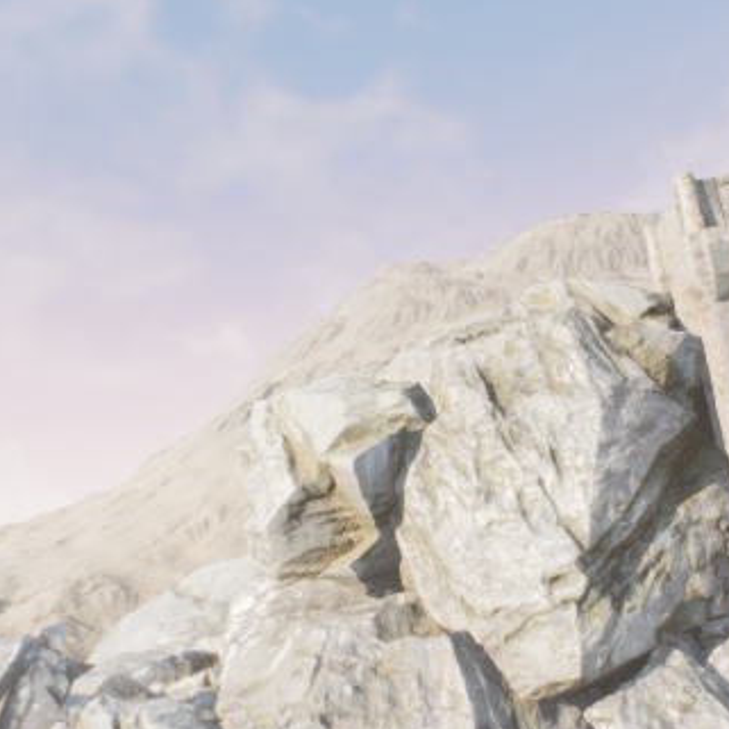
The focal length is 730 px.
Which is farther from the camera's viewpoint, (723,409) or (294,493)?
(294,493)

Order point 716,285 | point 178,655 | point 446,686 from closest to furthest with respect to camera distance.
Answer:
point 446,686 < point 716,285 < point 178,655

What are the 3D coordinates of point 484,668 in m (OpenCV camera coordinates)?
(4.34, 10.77, 25.03)

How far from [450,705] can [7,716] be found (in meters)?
15.5

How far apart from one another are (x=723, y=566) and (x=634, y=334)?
9908 mm

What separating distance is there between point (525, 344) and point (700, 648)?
1349 centimetres

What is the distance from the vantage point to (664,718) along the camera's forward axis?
74.8 feet

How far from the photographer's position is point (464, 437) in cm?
2887

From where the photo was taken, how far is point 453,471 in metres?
28.2

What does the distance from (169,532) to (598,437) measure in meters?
41.4

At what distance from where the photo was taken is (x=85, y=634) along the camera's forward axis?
4241 cm

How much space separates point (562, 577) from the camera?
24515mm

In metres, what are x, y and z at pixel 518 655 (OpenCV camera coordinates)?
(5.53, 10.30, 24.89)

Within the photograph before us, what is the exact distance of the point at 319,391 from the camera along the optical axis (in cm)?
3385

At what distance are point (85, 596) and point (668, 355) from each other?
3797 cm

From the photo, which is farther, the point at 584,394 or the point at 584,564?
the point at 584,394

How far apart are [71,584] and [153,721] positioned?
89.2 feet

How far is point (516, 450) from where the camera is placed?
2726 cm

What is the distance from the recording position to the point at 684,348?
93.5 feet

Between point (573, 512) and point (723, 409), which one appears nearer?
point (573, 512)

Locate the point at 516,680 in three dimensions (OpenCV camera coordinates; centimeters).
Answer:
(541, 1110, 2469)

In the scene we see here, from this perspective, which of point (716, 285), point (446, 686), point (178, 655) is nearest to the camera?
point (446, 686)

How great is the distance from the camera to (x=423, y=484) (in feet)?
95.1
